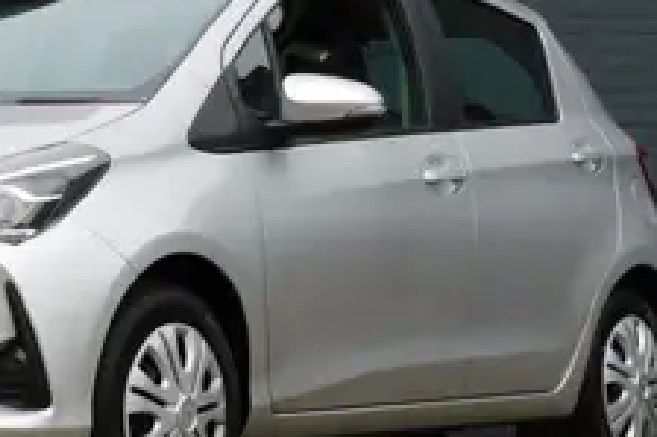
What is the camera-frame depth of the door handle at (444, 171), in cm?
848.2
